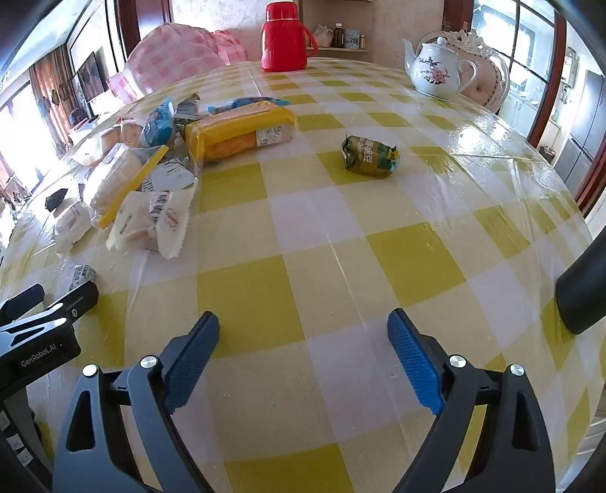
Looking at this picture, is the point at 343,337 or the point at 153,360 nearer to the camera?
the point at 153,360

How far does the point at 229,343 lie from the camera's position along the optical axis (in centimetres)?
11.3

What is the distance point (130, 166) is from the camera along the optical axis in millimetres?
150

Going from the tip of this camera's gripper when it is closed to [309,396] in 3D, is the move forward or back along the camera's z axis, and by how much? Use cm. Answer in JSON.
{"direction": "back", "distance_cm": 3.2}

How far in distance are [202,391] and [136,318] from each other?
0.217ft

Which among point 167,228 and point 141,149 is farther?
point 141,149

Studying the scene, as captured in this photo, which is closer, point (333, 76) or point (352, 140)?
point (352, 140)

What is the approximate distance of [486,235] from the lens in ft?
0.508

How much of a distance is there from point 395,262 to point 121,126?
0.348 metres

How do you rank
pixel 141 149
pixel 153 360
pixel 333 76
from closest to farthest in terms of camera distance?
pixel 153 360, pixel 141 149, pixel 333 76

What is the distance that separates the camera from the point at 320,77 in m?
0.446

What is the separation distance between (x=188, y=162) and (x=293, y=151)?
0.343ft

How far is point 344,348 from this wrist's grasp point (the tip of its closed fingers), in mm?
29

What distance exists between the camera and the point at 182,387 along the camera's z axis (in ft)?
0.218

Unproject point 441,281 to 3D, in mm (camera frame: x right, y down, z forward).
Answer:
(89, 18, 132)

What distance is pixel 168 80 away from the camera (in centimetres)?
78.1

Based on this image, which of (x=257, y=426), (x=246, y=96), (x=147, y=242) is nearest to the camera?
(x=257, y=426)

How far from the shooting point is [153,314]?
12.0 cm

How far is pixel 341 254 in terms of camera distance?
0.479 ft

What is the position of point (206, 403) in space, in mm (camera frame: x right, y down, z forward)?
(-49, 76, 93)

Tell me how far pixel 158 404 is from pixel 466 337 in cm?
15.3

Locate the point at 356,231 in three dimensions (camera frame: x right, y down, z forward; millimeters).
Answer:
(36, -15, 157)

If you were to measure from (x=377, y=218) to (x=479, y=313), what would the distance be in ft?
0.330

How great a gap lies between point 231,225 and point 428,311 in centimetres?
14.3

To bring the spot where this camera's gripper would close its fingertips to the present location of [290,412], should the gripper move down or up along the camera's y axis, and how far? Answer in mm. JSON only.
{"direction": "down", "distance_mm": 39}

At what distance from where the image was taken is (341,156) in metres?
0.214

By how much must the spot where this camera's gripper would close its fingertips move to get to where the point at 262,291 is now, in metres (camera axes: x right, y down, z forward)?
(-0.025, -0.014, 0.002)
